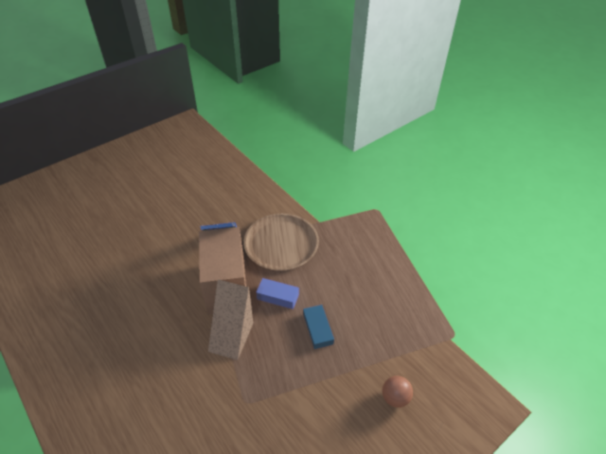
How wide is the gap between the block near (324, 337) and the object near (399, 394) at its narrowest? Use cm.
9.9 cm
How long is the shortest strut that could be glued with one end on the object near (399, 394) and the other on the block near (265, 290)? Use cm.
19.1 cm
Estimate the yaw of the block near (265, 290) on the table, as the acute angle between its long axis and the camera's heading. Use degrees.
73°
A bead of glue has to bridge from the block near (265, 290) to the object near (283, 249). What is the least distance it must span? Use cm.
2.9 cm
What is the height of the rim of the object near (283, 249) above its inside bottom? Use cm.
0.8 cm
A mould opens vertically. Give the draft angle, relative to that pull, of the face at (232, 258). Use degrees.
90°
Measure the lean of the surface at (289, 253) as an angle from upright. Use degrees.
90°
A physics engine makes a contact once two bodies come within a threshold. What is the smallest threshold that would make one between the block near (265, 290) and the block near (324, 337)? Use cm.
1.9 cm
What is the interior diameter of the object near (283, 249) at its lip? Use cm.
13.0 cm
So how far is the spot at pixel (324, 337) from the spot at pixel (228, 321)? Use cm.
14.9 cm
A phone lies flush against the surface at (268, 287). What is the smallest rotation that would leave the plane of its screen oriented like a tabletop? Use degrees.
0°
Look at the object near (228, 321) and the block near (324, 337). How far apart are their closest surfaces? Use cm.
8.2 cm
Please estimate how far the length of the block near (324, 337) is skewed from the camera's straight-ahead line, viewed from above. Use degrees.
16°
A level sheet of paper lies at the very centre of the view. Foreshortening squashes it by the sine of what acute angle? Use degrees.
47°
